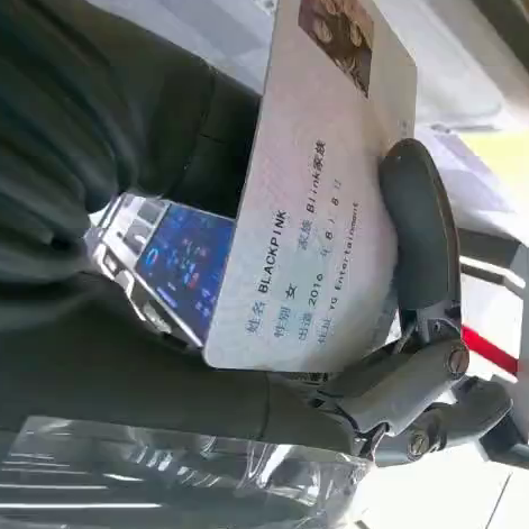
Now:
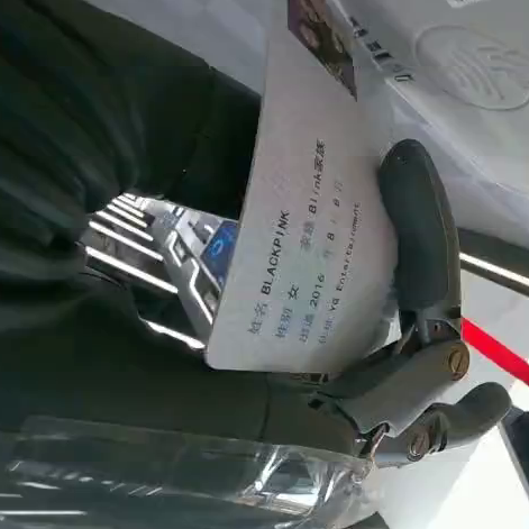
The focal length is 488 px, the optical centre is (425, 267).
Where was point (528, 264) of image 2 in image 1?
[469, 245]
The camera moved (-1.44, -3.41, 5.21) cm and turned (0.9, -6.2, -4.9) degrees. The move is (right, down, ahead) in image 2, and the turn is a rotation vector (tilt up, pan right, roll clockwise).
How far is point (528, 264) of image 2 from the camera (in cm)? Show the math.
In image 1: (469, 245)
Lens distortion: small
Without the rotation = (469, 245) rotated by (-0.9, 6.2, 4.9) degrees = (524, 259)
Parallax in y = 259 - 264 = -5 px, too small to triangulate
Depth ≈ 327.8 cm
